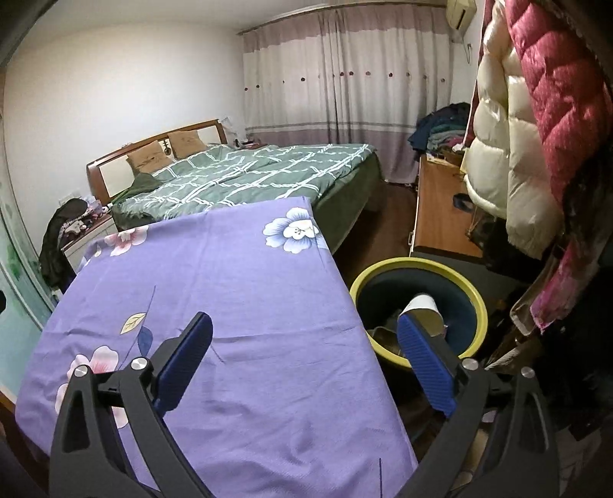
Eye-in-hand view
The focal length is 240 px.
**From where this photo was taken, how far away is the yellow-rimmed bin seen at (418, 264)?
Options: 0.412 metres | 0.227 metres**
0.412 metres

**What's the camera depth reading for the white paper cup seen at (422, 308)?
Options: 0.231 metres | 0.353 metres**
0.353 metres

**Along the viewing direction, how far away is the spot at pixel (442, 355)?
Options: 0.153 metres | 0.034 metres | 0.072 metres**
0.072 metres

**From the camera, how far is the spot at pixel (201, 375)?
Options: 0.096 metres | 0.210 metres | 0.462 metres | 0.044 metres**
0.210 metres

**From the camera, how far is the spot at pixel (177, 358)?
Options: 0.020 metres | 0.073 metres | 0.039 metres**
0.073 metres

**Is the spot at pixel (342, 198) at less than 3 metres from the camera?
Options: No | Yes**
Yes

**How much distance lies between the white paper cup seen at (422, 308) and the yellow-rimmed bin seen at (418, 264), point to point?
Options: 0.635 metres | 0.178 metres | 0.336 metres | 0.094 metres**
0.094 metres

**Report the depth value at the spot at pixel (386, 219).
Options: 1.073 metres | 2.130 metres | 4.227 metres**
2.130 metres

